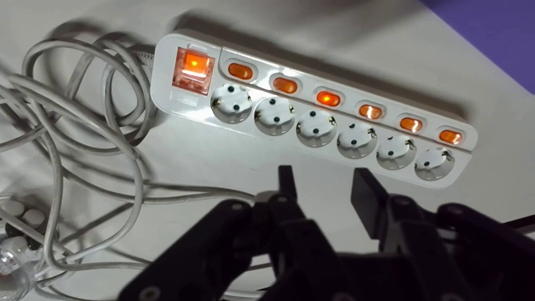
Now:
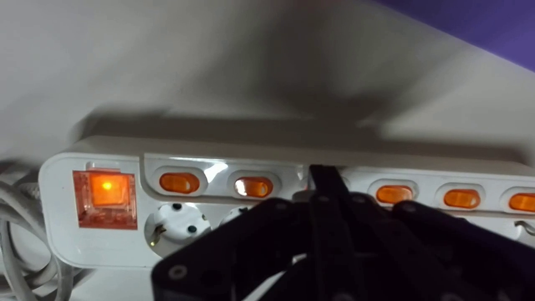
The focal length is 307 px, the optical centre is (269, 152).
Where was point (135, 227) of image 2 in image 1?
[206, 94]
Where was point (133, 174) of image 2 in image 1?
[214, 58]
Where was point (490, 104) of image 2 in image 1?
[451, 70]
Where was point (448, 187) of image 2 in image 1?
[405, 115]
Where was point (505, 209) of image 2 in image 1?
[436, 138]
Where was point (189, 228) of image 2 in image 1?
[235, 106]
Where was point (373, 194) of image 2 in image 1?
[357, 109]
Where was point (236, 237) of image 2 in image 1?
on the gripper
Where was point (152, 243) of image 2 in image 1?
[212, 108]
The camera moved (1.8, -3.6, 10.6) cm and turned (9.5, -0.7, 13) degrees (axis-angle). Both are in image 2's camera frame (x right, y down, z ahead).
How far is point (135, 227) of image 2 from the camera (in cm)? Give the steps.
In image 1: (206, 94)
Lens distortion: small
Without the rotation = (206, 94) rotated by (-9.5, 0.7, -13) degrees = (205, 160)
Shift in x = 205 - 135 = 70 px
Pixels from centre = 205 - 269 = -64 px
Depth = (focal length × move right - pixels from centre × move ahead) / shift = (307 × 1.8 - (-64) × 10.6) / 70 = (552.6 - (-678.4)) / 70 = 1231 / 70 = 17.6 cm
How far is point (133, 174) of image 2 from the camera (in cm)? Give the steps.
In image 1: (214, 58)
Lens distortion: small
Without the rotation = (214, 58) rotated by (-9.5, 0.7, -13) degrees = (206, 125)
Shift in x = 206 - 133 = 73 px
Pixels from centre = 206 - 269 = -63 px
Depth = (focal length × move right - pixels from centre × move ahead) / shift = (307 × 1.8 - (-63) × 10.6) / 73 = (552.6 - (-667.8)) / 73 = 1220.4 / 73 = 16.7 cm
